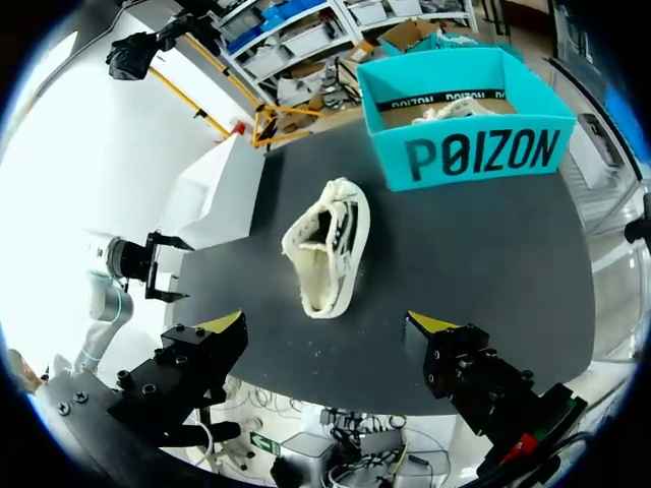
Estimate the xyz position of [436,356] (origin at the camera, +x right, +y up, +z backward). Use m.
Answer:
(0.046, -0.047, -0.071)

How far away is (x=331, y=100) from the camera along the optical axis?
5.236 ft

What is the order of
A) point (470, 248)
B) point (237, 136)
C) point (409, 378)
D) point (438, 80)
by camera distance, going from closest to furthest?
point (409, 378) < point (470, 248) < point (438, 80) < point (237, 136)

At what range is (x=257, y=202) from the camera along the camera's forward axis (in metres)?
0.588

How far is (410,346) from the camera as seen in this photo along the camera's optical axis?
98 millimetres

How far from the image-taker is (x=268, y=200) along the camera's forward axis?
1.863ft

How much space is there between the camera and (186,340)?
6.4 centimetres

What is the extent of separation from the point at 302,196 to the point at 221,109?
81.88 inches

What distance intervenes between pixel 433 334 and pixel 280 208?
1.634 feet

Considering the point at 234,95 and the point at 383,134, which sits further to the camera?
the point at 234,95

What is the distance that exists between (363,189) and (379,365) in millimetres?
339

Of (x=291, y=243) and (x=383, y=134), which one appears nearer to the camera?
(x=383, y=134)

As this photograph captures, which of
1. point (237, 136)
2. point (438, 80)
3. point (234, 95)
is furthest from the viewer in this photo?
point (234, 95)

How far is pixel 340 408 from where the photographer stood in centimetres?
29.6

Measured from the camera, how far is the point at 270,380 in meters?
0.372

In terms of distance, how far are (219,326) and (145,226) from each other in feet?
5.544

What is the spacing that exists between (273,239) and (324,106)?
68.14 inches

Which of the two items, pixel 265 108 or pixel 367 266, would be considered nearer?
pixel 367 266

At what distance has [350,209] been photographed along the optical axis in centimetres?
36.8

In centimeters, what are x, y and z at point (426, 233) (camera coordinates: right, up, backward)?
(17.2, 1.5, -34.4)

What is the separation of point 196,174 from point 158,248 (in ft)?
1.611

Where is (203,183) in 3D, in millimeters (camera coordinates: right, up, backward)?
(-505, 240, -757)

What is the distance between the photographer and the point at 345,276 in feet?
1.136
